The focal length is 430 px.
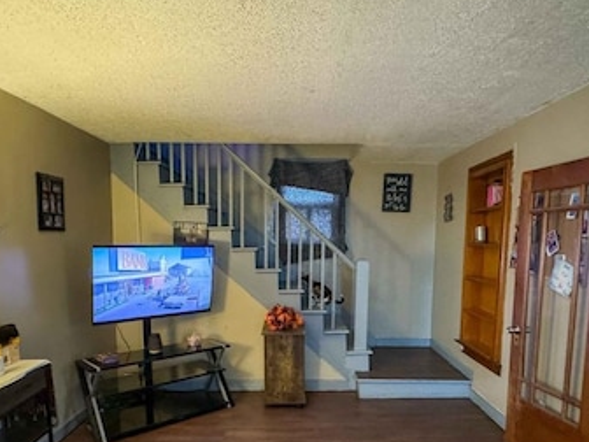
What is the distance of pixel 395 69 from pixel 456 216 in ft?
9.21

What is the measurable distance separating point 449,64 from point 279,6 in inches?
39.5

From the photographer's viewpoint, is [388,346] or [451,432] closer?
[451,432]

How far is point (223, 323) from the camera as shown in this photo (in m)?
4.26

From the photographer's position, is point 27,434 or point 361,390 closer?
point 27,434

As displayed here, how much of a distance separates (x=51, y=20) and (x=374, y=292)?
4382 mm

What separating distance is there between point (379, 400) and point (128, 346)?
2559 mm

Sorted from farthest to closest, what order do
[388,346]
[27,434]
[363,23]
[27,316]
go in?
[388,346]
[27,316]
[27,434]
[363,23]

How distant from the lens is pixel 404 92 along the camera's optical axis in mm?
2776

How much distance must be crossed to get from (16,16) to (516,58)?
2.27 m

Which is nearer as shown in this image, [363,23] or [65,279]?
[363,23]

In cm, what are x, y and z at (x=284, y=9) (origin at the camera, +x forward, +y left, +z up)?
(186, 4, 80)

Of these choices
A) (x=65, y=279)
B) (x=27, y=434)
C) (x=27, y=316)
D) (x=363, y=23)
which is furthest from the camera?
(x=65, y=279)

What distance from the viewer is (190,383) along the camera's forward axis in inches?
167

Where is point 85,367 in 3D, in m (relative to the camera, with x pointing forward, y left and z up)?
(3.13, 1.61, -1.15)

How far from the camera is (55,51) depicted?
88.3 inches

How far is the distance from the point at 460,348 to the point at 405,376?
2.34ft

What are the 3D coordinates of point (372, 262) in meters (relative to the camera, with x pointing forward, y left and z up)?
(5.46, -1.00, -0.58)

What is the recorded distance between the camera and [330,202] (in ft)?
17.8

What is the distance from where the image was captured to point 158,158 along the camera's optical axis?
4.45 m

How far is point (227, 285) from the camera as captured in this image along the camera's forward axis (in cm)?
428

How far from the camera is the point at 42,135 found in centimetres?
321

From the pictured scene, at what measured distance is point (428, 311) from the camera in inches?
213
